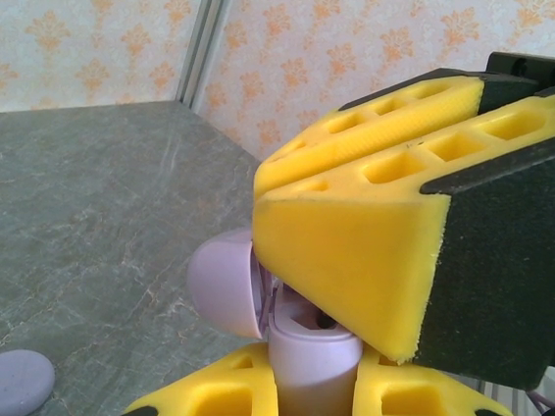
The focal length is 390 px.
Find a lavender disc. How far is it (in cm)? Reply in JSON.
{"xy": [19, 384], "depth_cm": 26.5}
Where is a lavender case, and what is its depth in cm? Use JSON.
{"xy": [311, 364], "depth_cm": 7.6}
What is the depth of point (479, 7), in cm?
53.5
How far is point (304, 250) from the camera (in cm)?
7.5
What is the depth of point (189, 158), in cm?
62.1
